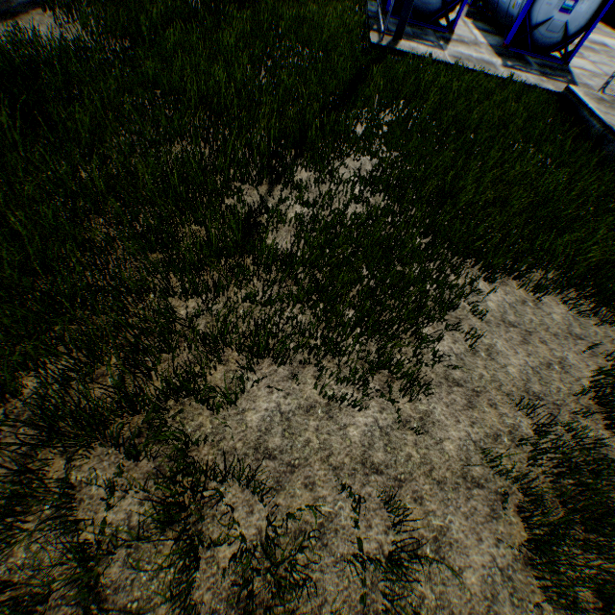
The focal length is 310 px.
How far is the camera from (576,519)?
2.91 meters

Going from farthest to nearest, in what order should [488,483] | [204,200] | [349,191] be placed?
[349,191]
[204,200]
[488,483]

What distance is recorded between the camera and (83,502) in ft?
7.69

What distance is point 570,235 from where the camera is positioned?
16.2 ft

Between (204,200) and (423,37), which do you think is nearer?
(204,200)

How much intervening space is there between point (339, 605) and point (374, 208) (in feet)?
15.6

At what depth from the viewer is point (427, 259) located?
4.39 meters

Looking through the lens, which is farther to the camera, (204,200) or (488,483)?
(204,200)

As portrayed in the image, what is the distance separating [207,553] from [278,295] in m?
2.44

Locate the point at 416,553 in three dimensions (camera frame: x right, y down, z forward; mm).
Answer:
(875, 1970, 2467)

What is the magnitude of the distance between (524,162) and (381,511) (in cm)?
680

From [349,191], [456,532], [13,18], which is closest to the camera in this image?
[456,532]

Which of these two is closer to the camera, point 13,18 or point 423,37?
point 13,18

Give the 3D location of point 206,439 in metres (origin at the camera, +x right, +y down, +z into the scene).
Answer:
(-0.85, 1.11, 2.59)

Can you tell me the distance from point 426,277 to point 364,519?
2927 millimetres

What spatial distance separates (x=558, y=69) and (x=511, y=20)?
9.53 ft

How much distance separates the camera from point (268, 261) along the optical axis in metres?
3.95

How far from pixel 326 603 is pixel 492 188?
6.28 meters

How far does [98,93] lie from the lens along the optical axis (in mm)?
5090

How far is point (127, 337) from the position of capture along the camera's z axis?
116 inches

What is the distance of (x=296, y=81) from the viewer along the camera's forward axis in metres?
6.62

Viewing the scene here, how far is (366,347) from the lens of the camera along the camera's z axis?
11.7 ft

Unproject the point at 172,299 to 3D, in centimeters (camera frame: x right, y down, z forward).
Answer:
(-153, -9, 348)
